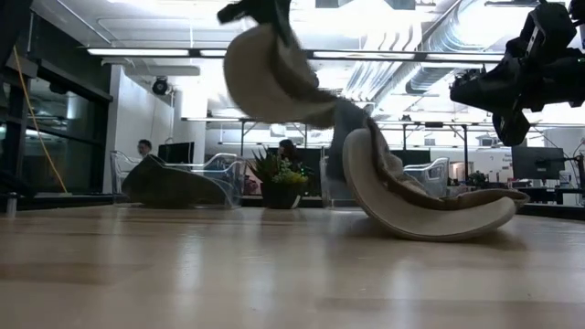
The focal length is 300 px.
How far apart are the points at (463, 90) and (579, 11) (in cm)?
16.4
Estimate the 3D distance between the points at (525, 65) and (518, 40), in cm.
7.4
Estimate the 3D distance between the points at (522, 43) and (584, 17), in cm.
6.5
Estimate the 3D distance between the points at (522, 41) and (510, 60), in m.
0.06
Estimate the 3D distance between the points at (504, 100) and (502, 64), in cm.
4.8
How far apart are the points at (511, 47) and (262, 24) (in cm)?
36.1
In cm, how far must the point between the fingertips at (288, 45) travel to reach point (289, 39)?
0.9
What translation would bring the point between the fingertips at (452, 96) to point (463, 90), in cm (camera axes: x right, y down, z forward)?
0.9, -0.6, -1.2
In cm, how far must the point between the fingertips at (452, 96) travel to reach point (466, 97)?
1.8
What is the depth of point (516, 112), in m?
0.42
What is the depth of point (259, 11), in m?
0.44
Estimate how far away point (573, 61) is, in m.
0.36
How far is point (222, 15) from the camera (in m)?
0.48
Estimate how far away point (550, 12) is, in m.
0.33
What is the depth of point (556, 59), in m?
0.33
